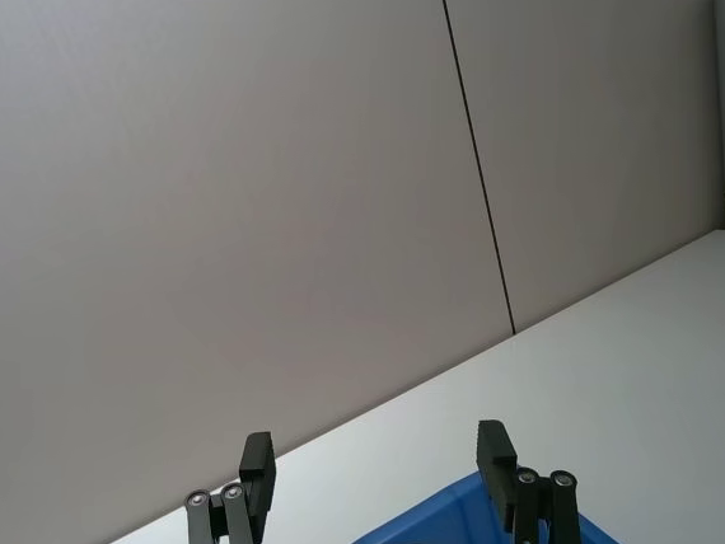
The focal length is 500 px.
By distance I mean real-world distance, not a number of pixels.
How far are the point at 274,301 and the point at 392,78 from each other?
0.915 feet

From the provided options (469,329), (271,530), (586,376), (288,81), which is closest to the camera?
(271,530)

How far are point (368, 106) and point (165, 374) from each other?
0.353 metres

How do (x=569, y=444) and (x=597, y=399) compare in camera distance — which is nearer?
(x=569, y=444)

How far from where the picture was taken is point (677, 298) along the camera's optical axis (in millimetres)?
658

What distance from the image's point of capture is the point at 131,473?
494 mm

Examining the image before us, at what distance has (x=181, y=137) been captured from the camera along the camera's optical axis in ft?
1.542

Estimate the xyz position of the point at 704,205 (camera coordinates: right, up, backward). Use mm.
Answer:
(544, 107, -808)

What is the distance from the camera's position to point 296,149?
0.521 metres

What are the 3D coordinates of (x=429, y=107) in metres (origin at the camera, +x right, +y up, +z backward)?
(0.077, 0.191, -0.582)

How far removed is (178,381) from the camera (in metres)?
0.502

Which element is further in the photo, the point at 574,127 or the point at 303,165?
the point at 574,127

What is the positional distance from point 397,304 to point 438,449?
176mm

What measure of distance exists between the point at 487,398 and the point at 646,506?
197mm

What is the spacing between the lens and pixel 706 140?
0.781 m

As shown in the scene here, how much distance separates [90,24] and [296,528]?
0.479 metres

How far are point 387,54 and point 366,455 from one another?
430 millimetres

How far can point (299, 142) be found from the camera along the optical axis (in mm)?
522

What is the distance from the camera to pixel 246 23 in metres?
0.481

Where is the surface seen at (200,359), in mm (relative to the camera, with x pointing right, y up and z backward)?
(-166, -89, -508)

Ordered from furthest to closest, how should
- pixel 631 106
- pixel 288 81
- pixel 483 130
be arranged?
pixel 631 106 → pixel 483 130 → pixel 288 81

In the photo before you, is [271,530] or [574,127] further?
[574,127]

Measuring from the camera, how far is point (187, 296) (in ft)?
1.620
